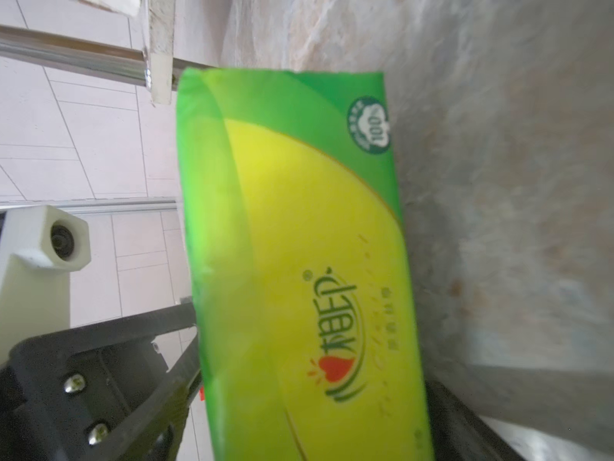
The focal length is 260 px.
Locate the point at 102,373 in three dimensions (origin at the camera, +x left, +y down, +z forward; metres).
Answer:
(0.094, 0.061, 0.114)

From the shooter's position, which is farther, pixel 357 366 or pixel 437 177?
pixel 437 177

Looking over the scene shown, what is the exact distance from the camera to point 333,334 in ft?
0.215

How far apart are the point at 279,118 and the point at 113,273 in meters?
0.810

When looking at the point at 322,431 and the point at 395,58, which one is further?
the point at 395,58

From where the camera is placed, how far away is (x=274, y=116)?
6.9cm

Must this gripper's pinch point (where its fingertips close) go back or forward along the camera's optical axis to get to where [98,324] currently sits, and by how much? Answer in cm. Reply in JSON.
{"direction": "forward", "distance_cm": 2.1}

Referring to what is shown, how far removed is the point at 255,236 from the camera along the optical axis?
0.216 ft

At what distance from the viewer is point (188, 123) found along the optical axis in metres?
0.068

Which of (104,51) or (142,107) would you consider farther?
(142,107)

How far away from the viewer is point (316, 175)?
0.226ft

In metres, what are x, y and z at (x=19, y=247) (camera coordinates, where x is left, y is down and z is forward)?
(0.154, 0.008, 0.135)

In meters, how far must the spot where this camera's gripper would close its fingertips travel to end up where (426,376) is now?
0.047

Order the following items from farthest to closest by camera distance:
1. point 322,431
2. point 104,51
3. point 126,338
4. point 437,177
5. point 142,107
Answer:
point 142,107
point 104,51
point 126,338
point 437,177
point 322,431

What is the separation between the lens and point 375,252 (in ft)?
0.227

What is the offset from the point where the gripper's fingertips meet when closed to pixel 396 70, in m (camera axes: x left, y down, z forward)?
(-0.033, -0.109, 0.004)

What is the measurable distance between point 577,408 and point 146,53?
298mm

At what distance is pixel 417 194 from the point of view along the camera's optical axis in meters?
0.093

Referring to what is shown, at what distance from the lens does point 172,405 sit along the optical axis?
0.261 feet

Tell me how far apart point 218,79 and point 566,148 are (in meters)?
0.085

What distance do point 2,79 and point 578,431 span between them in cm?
69.0

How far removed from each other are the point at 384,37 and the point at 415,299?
92mm

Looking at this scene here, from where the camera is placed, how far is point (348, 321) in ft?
0.217

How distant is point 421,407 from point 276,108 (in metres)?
0.084

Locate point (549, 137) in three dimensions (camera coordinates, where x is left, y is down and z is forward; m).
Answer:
(-0.057, -0.020, 0.063)

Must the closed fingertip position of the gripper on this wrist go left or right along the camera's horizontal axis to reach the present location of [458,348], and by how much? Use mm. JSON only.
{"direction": "right", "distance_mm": 52}

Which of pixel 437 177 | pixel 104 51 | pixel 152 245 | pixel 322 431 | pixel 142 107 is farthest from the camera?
pixel 152 245
